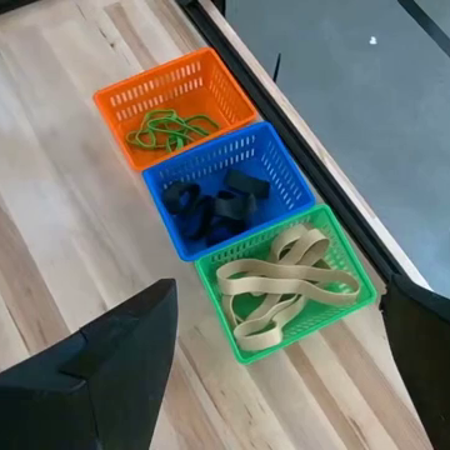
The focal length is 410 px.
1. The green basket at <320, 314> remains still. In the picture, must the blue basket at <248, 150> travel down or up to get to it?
down
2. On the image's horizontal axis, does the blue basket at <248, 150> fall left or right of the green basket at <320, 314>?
left
